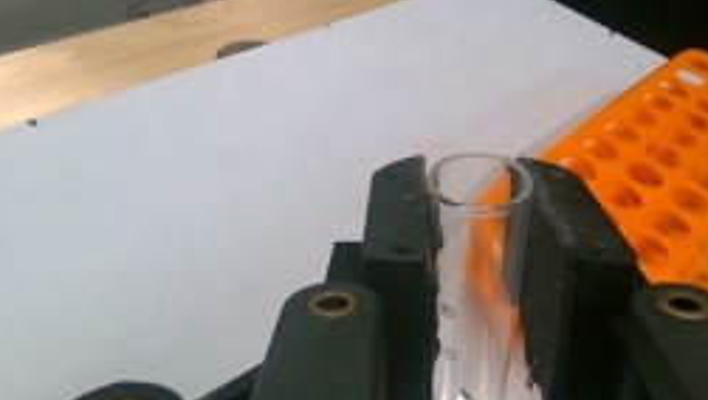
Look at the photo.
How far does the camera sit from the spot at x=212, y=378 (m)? 0.225 meters.
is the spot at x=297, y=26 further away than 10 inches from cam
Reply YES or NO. YES.
